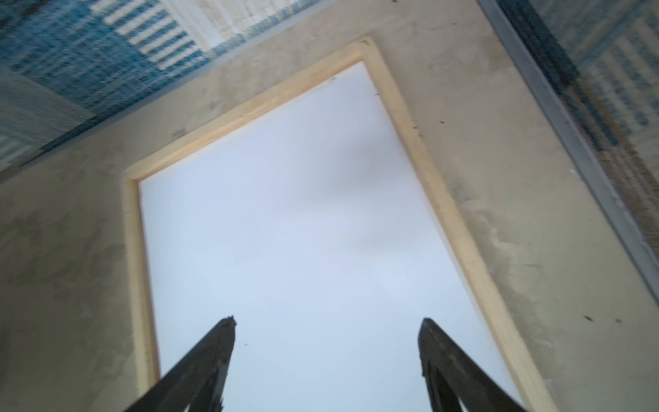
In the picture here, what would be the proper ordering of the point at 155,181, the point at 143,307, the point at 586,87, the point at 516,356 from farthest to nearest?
the point at 155,181
the point at 143,307
the point at 586,87
the point at 516,356

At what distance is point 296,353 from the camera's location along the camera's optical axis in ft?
0.703

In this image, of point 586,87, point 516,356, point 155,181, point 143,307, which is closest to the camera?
point 516,356

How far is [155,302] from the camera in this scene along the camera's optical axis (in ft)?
0.860

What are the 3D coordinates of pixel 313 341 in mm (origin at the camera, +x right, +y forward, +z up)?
(-11, 213, -119)

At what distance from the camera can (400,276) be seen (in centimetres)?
20.5

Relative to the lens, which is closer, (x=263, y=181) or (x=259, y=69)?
(x=263, y=181)

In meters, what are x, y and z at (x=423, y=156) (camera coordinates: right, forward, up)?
(0.093, 0.218, 0.042)

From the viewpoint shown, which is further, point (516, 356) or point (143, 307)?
point (143, 307)

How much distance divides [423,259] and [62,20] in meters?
0.457

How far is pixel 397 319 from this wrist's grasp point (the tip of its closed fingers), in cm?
13.0

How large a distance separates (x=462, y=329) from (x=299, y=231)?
0.529ft

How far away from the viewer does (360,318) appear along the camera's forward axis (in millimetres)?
206

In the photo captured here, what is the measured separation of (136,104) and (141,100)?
1.4 centimetres

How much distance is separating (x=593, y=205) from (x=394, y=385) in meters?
0.208

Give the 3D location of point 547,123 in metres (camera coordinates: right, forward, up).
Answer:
(0.194, 0.202, 0.066)

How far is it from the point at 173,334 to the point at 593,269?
38.4 centimetres

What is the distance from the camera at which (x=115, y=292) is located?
0.279 meters

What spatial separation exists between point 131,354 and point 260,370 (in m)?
0.159

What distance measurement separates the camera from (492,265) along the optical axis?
0.623ft

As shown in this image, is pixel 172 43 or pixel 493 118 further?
pixel 172 43

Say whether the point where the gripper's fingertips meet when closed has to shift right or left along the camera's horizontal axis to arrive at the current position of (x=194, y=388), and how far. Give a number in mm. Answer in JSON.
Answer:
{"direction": "left", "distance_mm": 38}

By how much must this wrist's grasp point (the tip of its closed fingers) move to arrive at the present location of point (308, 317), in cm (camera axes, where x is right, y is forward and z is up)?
(-1.5, 12.4, -5.0)

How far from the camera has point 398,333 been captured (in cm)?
19.7

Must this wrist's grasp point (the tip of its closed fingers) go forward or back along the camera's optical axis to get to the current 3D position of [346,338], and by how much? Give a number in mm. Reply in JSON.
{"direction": "forward", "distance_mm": 112}

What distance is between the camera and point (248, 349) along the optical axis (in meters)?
0.226

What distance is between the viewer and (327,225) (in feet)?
0.756
